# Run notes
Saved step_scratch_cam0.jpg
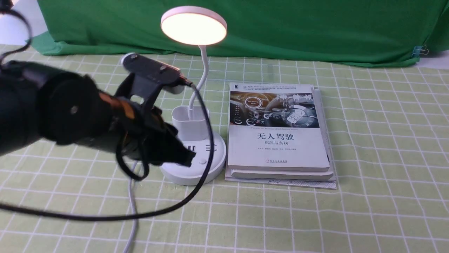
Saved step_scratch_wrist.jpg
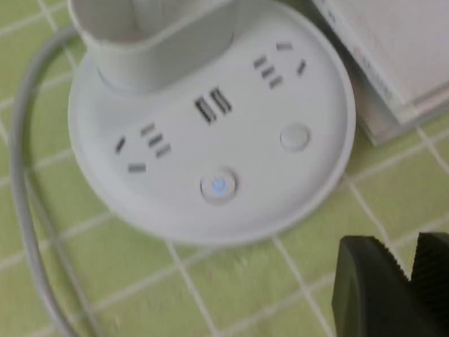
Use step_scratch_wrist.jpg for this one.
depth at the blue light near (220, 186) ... 226 mm
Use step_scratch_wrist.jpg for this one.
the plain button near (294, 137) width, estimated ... 13 mm
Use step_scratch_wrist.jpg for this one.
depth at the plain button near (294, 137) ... 233 mm
